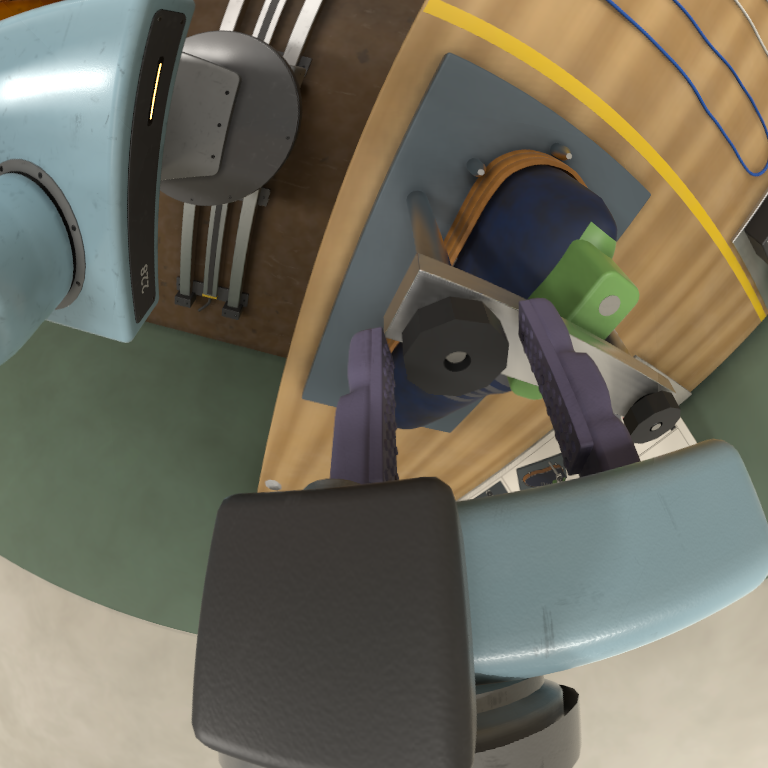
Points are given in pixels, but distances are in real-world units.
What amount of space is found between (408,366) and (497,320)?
32mm

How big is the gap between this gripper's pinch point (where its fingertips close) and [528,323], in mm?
46

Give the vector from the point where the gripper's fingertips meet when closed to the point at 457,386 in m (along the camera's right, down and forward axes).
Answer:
(0.023, 0.015, -0.004)

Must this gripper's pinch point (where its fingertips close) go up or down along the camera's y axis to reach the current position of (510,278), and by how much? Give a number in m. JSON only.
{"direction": "up", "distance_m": 0.040}

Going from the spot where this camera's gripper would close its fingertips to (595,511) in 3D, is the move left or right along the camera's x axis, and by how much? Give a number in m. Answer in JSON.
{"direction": "right", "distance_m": 0.032}

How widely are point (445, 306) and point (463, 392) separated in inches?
1.29

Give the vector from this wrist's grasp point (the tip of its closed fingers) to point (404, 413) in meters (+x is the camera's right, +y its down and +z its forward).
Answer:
(0.015, 0.039, 0.175)

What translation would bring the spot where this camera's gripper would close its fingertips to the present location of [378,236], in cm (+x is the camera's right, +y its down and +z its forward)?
(-0.6, -8.7, 10.7)

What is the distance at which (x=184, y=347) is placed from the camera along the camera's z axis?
1.264m

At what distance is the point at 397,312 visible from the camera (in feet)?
0.376

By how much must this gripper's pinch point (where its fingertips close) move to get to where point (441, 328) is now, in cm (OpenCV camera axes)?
(1.4, -0.2, -2.2)

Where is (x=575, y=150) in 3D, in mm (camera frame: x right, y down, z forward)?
(125, -153, 168)

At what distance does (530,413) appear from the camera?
0.406 metres

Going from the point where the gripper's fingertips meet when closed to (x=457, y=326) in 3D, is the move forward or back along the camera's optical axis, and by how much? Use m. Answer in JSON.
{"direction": "back", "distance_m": 0.023}

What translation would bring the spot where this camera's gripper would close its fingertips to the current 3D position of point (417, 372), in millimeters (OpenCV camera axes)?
(9, 10, -9)

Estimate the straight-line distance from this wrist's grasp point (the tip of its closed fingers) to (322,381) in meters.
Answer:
0.228

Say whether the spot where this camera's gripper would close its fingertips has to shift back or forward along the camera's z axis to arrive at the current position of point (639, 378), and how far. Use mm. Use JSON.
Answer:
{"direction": "forward", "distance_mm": 22}

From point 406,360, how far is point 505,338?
0.101ft

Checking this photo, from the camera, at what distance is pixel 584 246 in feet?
0.417

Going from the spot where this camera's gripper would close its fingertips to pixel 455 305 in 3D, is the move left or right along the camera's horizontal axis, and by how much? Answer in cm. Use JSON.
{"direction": "right", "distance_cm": 1.9}
